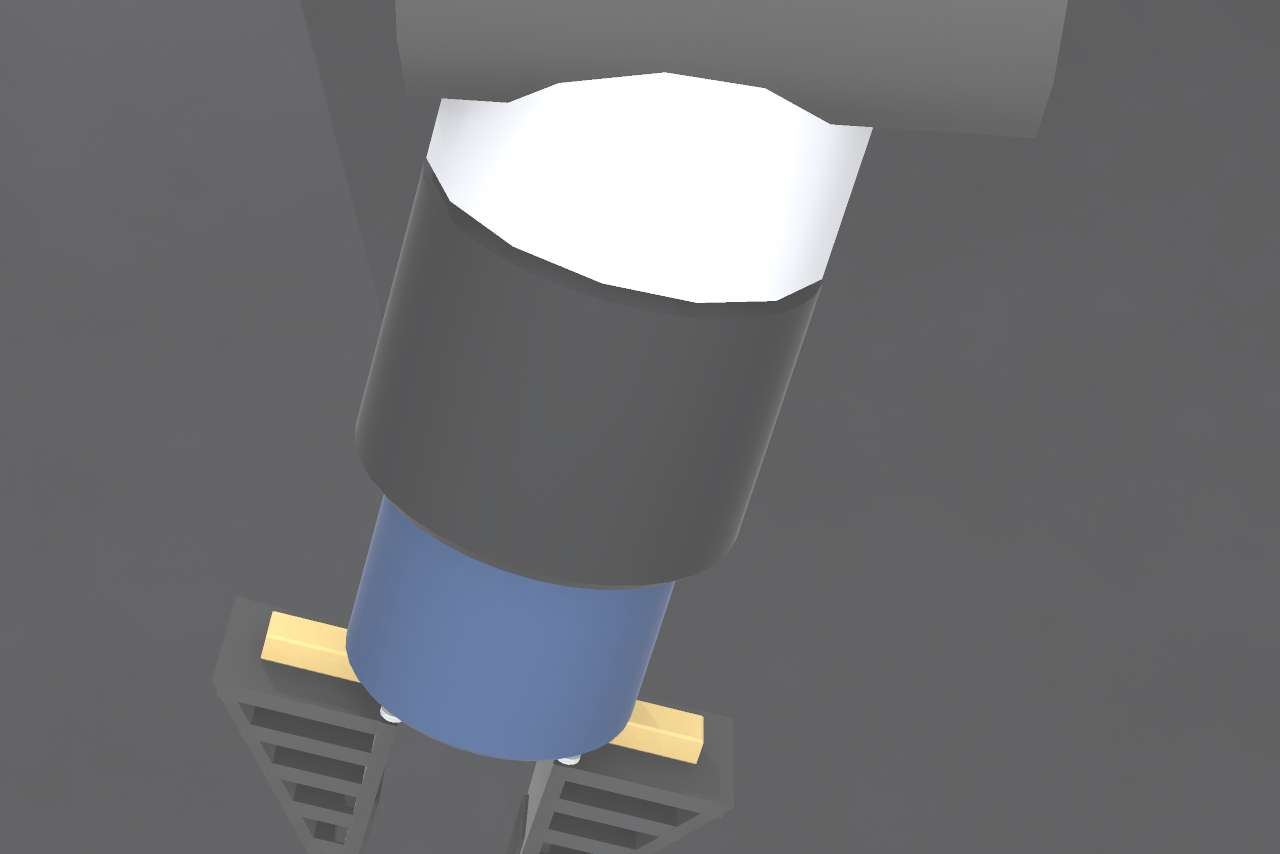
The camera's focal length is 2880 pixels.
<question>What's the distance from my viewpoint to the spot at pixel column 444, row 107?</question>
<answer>Around 50 centimetres.</answer>
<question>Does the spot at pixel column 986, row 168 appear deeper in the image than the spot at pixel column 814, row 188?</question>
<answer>Yes.</answer>
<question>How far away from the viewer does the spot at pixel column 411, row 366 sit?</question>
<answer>Around 51 centimetres.</answer>
